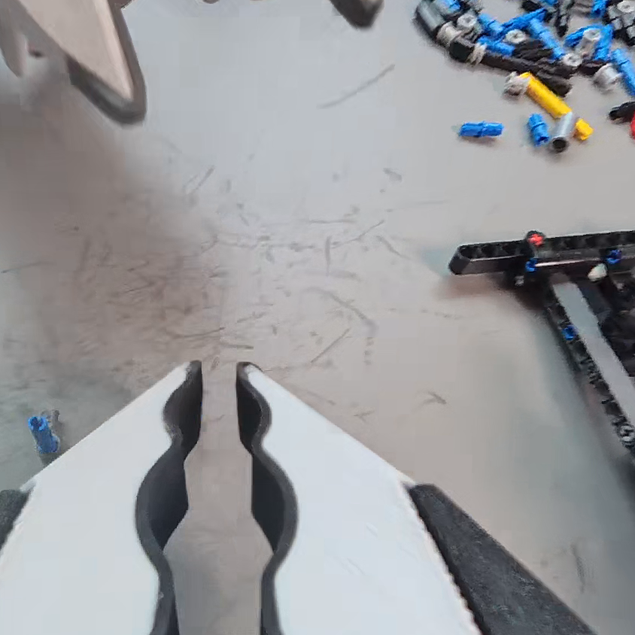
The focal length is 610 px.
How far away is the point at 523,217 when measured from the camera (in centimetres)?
26.1

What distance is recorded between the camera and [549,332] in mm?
233

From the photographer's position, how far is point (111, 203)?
0.224 metres

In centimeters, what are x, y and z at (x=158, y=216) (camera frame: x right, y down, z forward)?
(-6.0, -3.5, 22.6)

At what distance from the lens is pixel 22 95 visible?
0.244 meters

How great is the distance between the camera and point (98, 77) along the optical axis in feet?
0.360

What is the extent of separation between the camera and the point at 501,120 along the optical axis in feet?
0.948

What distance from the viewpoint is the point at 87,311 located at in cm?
19.8

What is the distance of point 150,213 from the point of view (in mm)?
225

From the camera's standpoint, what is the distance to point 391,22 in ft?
1.018
